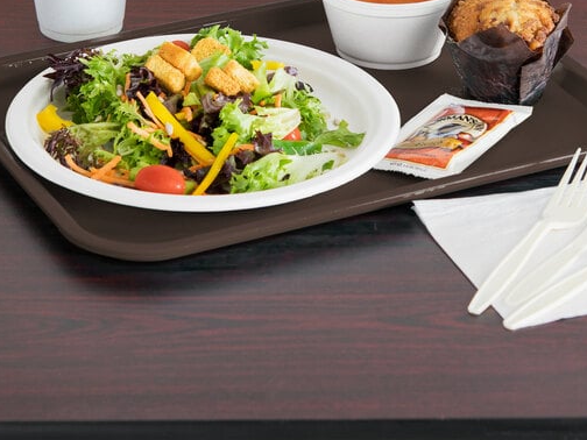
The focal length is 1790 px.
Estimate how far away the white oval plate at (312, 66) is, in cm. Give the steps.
Endpoints: (4, 123), (400, 123)
True size ≈ 24.5 cm
Size in the image = 400 - 4 = 396 px
Depth = focal length * true size / size in the image = 1790 * 24.5 / 396 = 110.7 cm
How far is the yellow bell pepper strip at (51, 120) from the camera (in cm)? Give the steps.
Endpoints: (47, 105), (66, 127)
True size ≈ 1.9 cm
Size in the image = sqrt((66 - 47)^2 + (127 - 105)^2) = 29 px
Depth = focal length * true size / size in the image = 1790 * 1.9 / 29 = 117.3 cm
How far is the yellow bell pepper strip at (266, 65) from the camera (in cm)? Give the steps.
Endpoints: (251, 64), (284, 65)
True size ≈ 2.2 cm
Size in the image = sqrt((284 - 251)^2 + (65 - 64)^2) = 33 px
Depth = focal length * true size / size in the image = 1790 * 2.2 / 33 = 119.3 cm
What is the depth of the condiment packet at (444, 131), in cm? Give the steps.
Endpoints: (375, 168), (532, 108)
True size ≈ 10.5 cm
Size in the image = sqrt((532 - 375)^2 + (168 - 108)^2) = 168 px
Depth = focal length * true size / size in the image = 1790 * 10.5 / 168 = 111.9 cm
